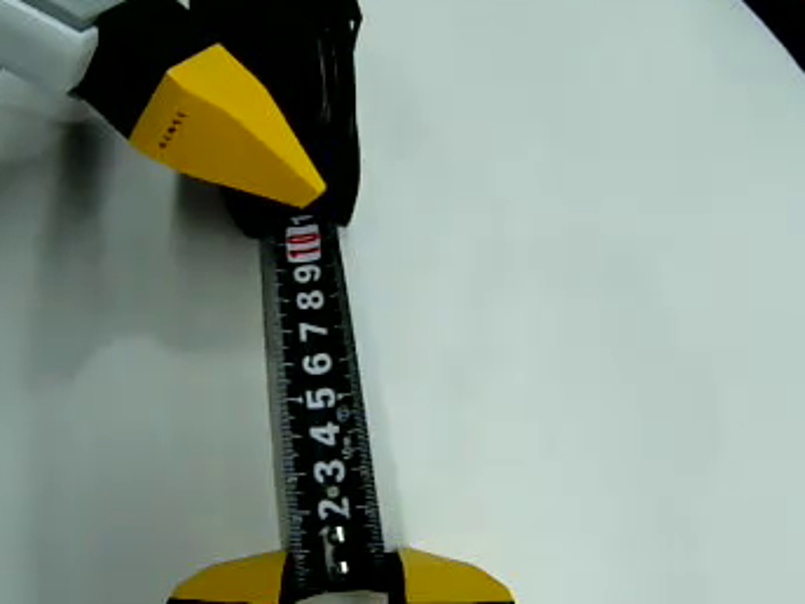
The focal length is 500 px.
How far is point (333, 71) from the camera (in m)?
0.134
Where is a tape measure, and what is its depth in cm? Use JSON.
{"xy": [333, 534], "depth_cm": 10.7}
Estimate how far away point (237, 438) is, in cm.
14.5
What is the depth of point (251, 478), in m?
0.139
